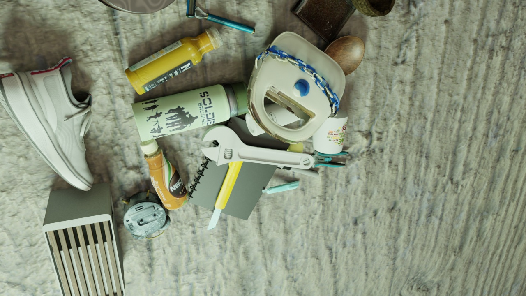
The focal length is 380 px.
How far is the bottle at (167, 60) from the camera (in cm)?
70.7
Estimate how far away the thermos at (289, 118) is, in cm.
83.6
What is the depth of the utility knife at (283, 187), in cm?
93.9
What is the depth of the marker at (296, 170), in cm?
94.7
